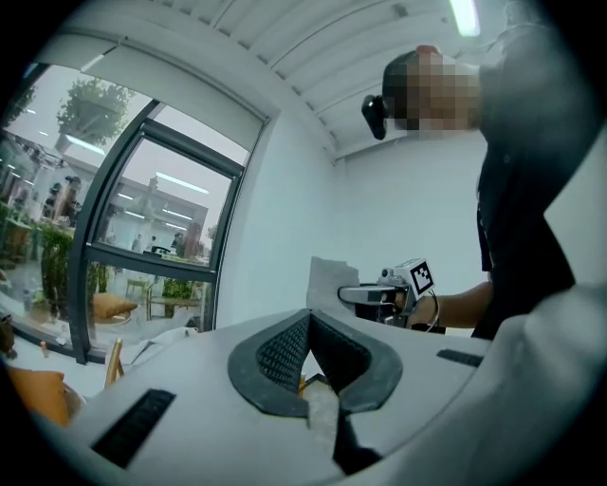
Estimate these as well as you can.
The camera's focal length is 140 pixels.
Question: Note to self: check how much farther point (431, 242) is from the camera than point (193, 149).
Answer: 27.2 cm.

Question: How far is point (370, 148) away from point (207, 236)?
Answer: 200.8 cm.

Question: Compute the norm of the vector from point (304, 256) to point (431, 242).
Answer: 110.7 cm.

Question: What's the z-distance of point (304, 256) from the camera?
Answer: 117.6 cm.

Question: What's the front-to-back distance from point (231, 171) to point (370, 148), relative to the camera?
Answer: 57.8 cm.

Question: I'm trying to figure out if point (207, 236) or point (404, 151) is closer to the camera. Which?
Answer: Point (207, 236).

